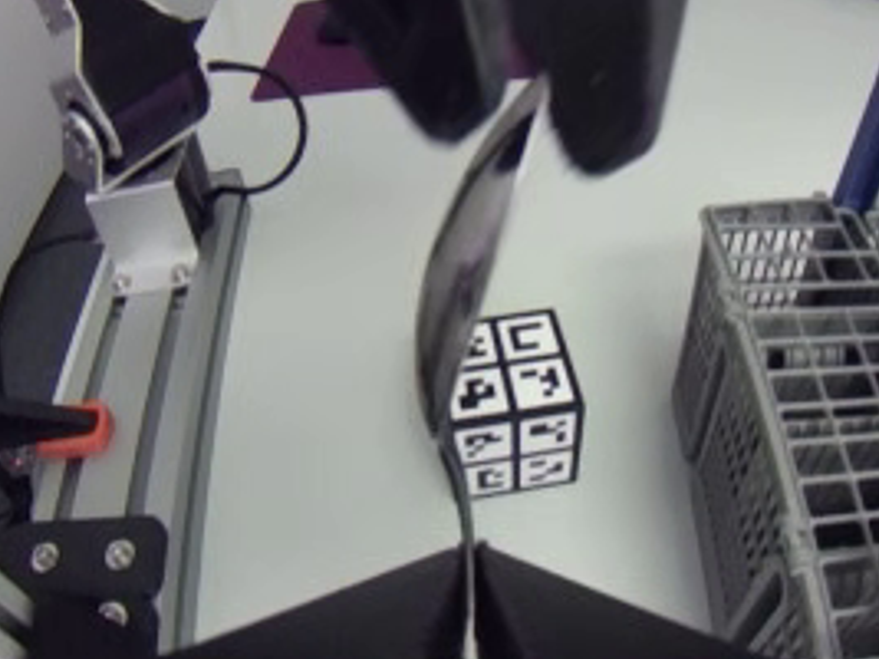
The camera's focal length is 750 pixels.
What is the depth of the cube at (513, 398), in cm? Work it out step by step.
Actual size ≈ 8.1 cm
Opposite edges: (501, 316), (527, 488)
Size in the image = √((527 - 501)² + (488 - 316)²) = 174 px
Distance from the camera = focal length · actual size / size in the image = 750 · 8.1 / 174 = 34.9 cm
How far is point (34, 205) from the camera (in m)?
1.749
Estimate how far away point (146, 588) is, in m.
0.279
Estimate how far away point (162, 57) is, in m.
0.347
